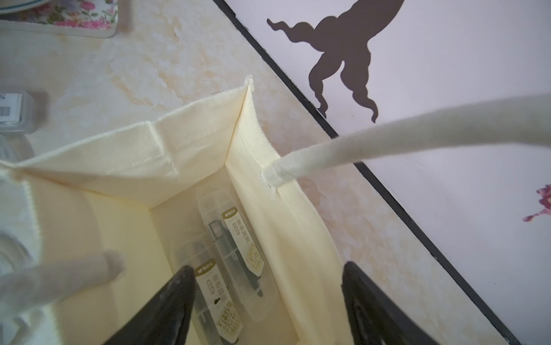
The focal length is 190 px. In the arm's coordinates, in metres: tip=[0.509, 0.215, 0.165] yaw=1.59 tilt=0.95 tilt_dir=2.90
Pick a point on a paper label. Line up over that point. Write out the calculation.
Paper label: pixel (236, 225)
Where the gripper would land: (226, 269)
Error right in the image ≈ 0.006 m
Error up in the image ≈ 0.042 m
Image right, in the arm's axes = (cos(yaw), sin(yaw)) = (cos(1.59), sin(1.59)) = (-0.019, 1.000)
Image up, in the arm's axes = (-sin(yaw), cos(yaw)) = (-1.000, -0.019)
Move = error right × image right + error up × image up = 0.006 × (-0.019, 1.000) + 0.042 × (-1.000, -0.019) = (-0.042, 0.005) m
New position = tip + move = (0.509, 0.215) + (-0.042, 0.005) = (0.467, 0.220) m
Distance to move = √((-0.042)² + 0.005²) = 0.042 m
Lined up before the move (within 0.02 m)? 0.042 ≥ 0.02, so no
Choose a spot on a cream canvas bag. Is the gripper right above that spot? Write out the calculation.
Cream canvas bag: pixel (94, 186)
Where the gripper would land: (226, 269)
Error right in the image ≈ -0.095 m
Error up in the image ≈ 0.041 m
Image right, in the arm's axes = (cos(yaw), sin(yaw)) = (cos(1.59), sin(1.59)) = (-0.019, 1.000)
Image up, in the arm's axes = (-sin(yaw), cos(yaw)) = (-1.000, -0.019)
Move = error right × image right + error up × image up = -0.095 × (-0.019, 1.000) + 0.041 × (-1.000, -0.019) = (-0.039, -0.096) m
New position = tip + move = (0.509, 0.215) + (-0.039, -0.096) = (0.470, 0.119) m
Distance to move = √((-0.039)² + (-0.096)²) = 0.104 m
Lined up (within 0.02 m)? 0.104 ≥ 0.02, so no
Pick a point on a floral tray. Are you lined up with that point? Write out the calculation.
Floral tray: pixel (69, 17)
Where the gripper would land: (226, 269)
Error right in the image ≈ -0.230 m
Error up in the image ≈ 0.267 m
Image right, in the arm's axes = (cos(yaw), sin(yaw)) = (cos(1.59), sin(1.59)) = (-0.019, 1.000)
Image up, in the arm's axes = (-sin(yaw), cos(yaw)) = (-1.000, -0.019)
Move = error right × image right + error up × image up = -0.230 × (-0.019, 1.000) + 0.267 × (-1.000, -0.019) = (-0.263, -0.235) m
New position = tip + move = (0.509, 0.215) + (-0.263, -0.235) = (0.246, -0.020) m
Distance to move = √((-0.263)² + (-0.235)²) = 0.353 m
Lined up (within 0.02 m)? 0.353 ≥ 0.02, so no
